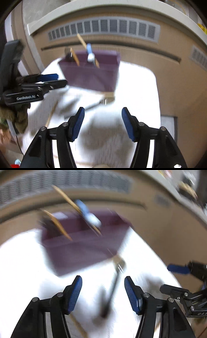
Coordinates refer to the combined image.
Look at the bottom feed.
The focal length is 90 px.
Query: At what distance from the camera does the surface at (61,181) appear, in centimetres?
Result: The camera is 17.2 cm from the surface at (61,181).
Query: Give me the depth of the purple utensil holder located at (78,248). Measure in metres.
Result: Maybe 0.143 m.
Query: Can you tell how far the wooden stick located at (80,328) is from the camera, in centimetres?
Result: I'd say 11.7 cm.
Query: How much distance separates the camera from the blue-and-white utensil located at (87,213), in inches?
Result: 6.6 in or so.
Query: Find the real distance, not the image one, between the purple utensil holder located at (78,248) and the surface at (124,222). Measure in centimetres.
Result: approx 12.5 cm
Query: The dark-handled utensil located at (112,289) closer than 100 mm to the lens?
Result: no
